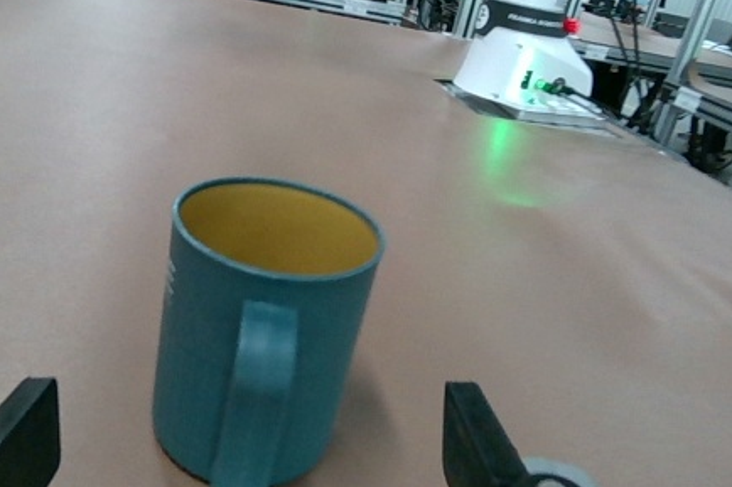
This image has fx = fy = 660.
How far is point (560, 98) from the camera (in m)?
0.964
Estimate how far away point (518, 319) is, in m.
0.399
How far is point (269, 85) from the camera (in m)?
0.839
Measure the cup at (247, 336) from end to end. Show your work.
Actual size ≈ 12.0 cm
Edge pixels: (207, 479), (291, 183)
Apparent size = √((291 - 207)² + (479 - 183)²) = 308 px
